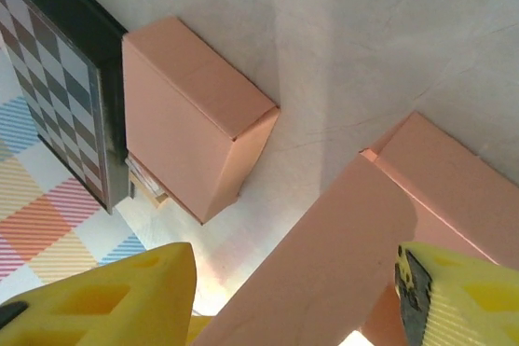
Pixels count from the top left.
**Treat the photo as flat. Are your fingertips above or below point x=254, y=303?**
above

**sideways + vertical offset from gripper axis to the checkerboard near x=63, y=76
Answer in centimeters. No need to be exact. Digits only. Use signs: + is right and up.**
[-22, -4]

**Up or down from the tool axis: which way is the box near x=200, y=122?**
down

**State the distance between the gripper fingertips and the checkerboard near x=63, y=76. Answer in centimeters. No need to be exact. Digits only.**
35

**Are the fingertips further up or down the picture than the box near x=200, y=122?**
down

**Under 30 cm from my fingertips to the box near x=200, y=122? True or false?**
true

